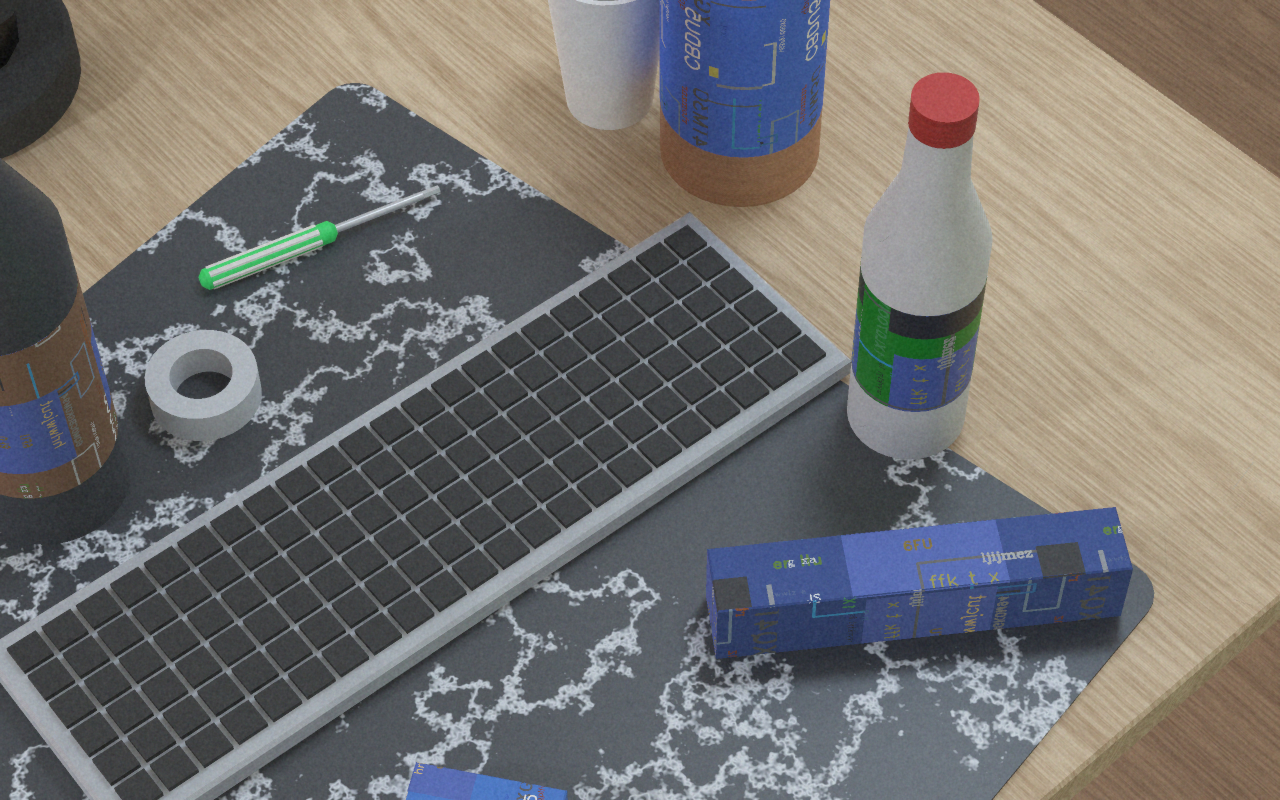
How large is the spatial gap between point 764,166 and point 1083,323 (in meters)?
0.19

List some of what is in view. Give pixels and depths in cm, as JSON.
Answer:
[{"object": "box", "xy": [916, 582], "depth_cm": 122.0}]

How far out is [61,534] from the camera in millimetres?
1282

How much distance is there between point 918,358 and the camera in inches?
49.14

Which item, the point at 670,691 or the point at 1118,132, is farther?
the point at 1118,132

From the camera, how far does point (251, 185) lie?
1.43 meters

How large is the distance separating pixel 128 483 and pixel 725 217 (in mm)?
349

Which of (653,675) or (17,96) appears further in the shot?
(17,96)

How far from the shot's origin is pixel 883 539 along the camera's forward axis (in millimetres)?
1234

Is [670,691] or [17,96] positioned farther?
[17,96]

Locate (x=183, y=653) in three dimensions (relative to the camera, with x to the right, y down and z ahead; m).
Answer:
(-0.215, 0.119, 1.231)

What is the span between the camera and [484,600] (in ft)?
4.10

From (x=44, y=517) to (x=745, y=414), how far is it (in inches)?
13.70

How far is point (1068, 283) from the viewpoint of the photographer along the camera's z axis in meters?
1.39

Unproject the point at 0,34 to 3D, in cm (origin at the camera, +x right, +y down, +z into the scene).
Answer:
(-34.7, -19.8, 142.2)

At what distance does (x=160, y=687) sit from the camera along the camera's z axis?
121.8cm

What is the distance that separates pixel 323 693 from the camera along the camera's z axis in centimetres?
121.9

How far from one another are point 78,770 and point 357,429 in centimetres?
22.4
